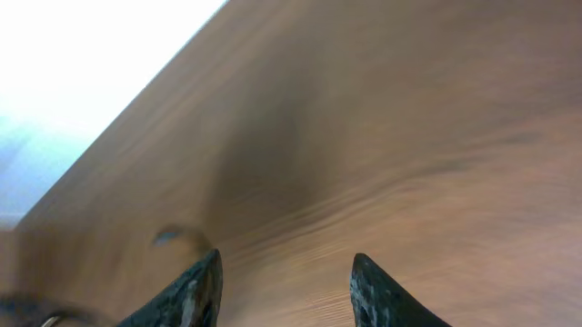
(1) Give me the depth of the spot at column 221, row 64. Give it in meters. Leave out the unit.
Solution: 0.467
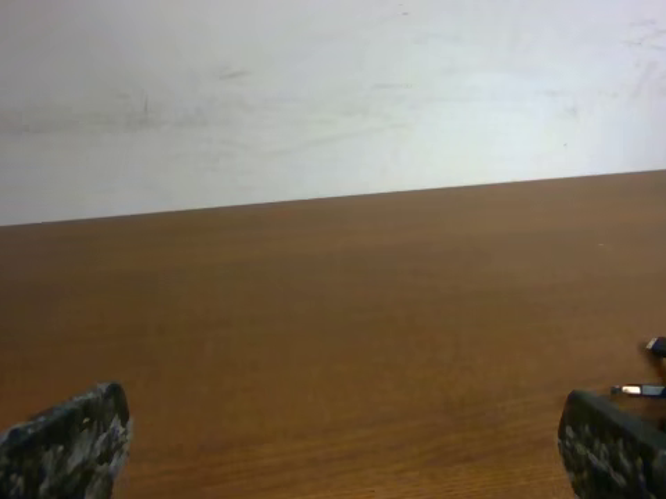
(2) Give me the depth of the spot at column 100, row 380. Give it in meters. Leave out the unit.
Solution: 0.350
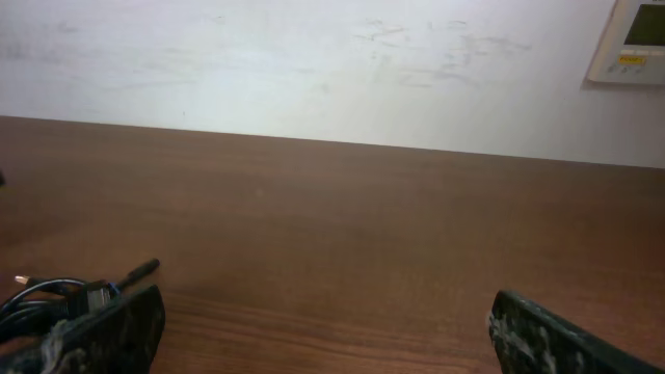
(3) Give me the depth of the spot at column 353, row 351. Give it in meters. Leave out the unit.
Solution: 0.266
